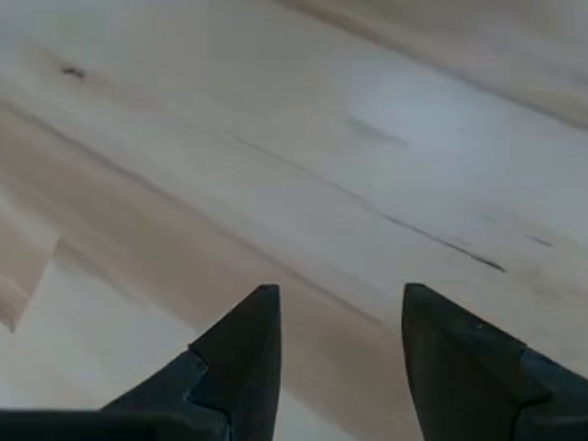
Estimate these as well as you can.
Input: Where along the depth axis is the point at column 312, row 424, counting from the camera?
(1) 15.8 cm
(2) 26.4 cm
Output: 1
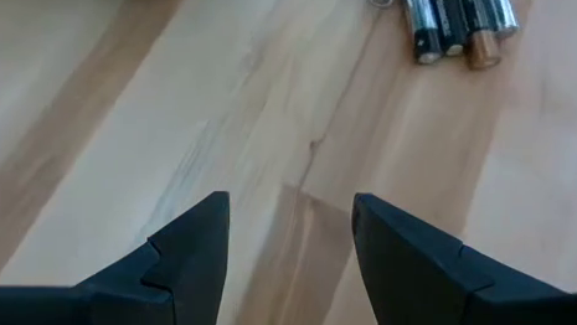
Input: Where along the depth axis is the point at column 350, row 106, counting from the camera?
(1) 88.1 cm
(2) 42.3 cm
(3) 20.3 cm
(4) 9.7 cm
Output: 3
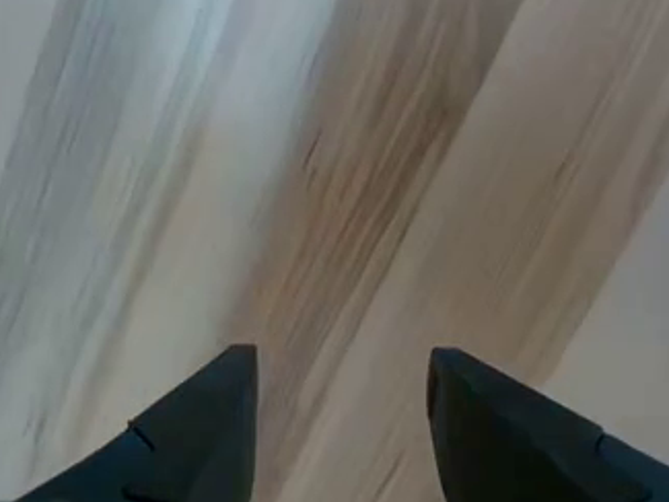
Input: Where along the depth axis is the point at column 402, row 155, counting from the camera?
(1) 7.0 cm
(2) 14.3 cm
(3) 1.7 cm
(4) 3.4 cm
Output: 2
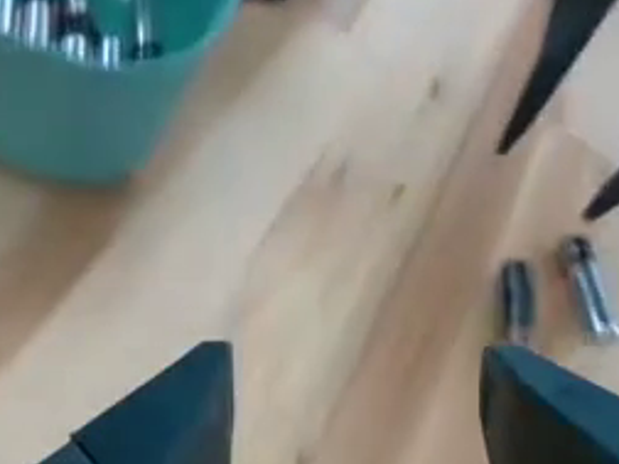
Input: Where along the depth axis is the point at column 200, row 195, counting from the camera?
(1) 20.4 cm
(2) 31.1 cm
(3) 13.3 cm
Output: 2
